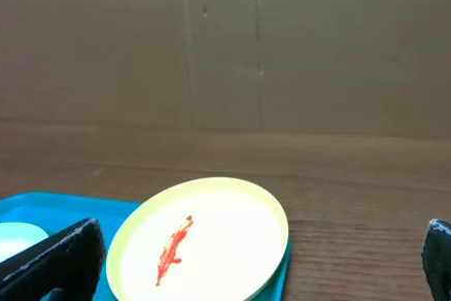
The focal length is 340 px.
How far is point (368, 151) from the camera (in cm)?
58.9
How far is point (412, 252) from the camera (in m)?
0.364
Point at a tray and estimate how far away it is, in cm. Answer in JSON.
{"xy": [48, 209], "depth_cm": 46.6}
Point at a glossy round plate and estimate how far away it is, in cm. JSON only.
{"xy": [197, 249], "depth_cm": 36.7}
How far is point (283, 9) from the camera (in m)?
0.577
